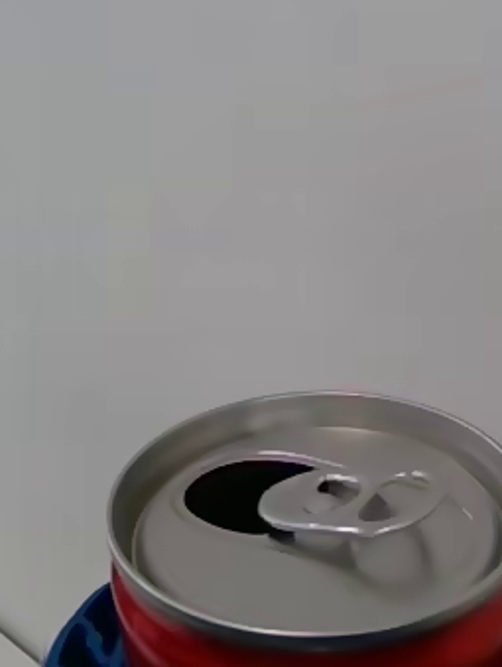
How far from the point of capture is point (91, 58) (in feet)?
1.031

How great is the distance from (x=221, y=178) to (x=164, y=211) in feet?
0.120

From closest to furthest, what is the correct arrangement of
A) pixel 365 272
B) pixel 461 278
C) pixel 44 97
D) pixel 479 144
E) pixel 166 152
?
1. pixel 479 144
2. pixel 461 278
3. pixel 365 272
4. pixel 166 152
5. pixel 44 97

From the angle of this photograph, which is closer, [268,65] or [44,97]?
[268,65]

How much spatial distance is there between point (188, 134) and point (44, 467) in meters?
0.253

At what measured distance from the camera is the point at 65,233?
0.367m

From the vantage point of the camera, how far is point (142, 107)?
1.001 feet

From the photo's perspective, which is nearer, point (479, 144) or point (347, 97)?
point (479, 144)

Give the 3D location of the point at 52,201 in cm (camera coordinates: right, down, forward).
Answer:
(-9.1, -6.1, 36.6)

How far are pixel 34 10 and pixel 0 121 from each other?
0.061m

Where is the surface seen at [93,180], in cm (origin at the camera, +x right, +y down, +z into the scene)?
(-6.7, -6.6, 34.0)

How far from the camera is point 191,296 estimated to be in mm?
327

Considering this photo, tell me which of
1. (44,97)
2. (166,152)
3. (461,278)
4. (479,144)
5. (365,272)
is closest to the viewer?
(479,144)

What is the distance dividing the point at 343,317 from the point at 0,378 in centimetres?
25.7

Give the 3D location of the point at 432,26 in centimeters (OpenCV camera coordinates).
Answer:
(5.2, -8.8, 21.7)

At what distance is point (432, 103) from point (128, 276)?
17.0cm

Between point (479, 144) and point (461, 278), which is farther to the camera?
point (461, 278)

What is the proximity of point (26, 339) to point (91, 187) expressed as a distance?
118 mm

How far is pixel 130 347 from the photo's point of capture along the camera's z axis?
14.50 inches

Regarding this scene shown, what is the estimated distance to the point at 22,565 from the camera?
0.547 m

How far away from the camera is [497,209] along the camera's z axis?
22.4cm

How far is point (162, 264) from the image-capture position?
0.331m

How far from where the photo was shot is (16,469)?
49.3 cm
